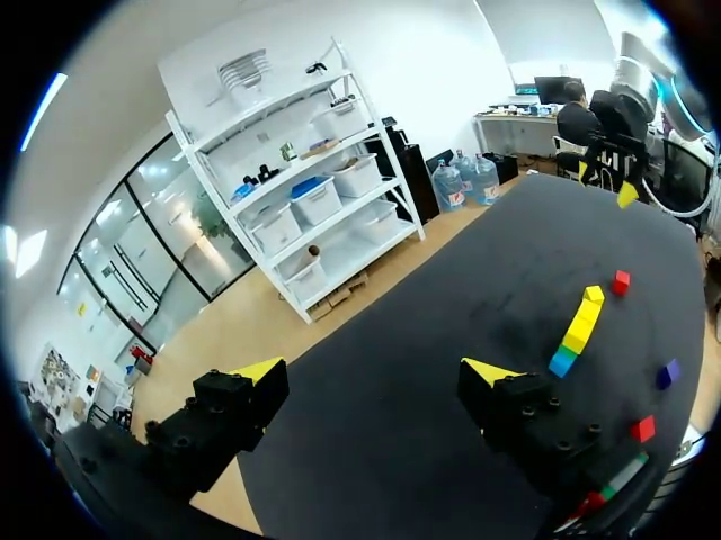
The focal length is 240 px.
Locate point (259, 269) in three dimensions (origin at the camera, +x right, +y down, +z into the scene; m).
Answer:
(-1.406, -0.070, 2.748)

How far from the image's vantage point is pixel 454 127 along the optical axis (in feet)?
7.015

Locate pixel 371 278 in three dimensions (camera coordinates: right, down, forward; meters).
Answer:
(-0.004, 0.026, 1.770)

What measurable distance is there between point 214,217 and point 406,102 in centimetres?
247.0

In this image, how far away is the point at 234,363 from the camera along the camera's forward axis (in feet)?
5.296

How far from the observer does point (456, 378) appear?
30.9 cm

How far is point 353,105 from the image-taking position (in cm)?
117.2

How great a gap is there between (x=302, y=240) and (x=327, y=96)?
118.7 cm

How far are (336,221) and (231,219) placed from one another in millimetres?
656

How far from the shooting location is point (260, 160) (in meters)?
1.463

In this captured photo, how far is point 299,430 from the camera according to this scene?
0.323 m

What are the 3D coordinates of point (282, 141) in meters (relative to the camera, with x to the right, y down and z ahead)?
(-0.668, -1.000, 1.477)

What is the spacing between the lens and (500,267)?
0.430 meters

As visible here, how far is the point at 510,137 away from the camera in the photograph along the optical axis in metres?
2.486

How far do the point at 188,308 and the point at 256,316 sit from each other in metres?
1.570

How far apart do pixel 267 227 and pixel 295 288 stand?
0.458 metres

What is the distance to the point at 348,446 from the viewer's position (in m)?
0.282

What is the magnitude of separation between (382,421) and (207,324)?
9.149 feet

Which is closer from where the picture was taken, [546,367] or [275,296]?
[546,367]

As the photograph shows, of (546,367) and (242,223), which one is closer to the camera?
(546,367)

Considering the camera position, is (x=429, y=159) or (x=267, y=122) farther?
(x=429, y=159)

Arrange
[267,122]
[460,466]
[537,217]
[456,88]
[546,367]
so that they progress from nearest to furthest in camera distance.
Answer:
[460,466]
[546,367]
[537,217]
[267,122]
[456,88]

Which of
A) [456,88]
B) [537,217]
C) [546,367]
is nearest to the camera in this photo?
[546,367]
